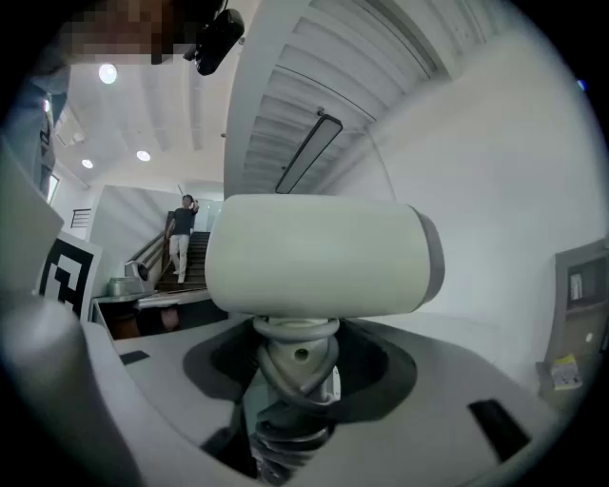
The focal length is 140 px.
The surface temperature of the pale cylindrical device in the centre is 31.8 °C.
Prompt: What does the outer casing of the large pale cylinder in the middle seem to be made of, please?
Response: It seems to be made of smooth plastic or painted metal.

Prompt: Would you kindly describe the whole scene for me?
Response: This is a wide, fisheye view of a bright indoor space with mostly white walls, dominated by a pale, rounded cylindrical device on a mount in the foreground. In the background on the left, someone in a dark top and light trousers is on a set of steps. A black-and-white patterned panel stands at the left, and part of another person with a blurred-out face is visible at the top left.

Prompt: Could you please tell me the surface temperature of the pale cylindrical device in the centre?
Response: 31.8 °C

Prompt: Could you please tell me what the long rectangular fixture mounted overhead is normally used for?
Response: It is normally used to light the room.

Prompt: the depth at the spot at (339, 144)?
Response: 1.51 m

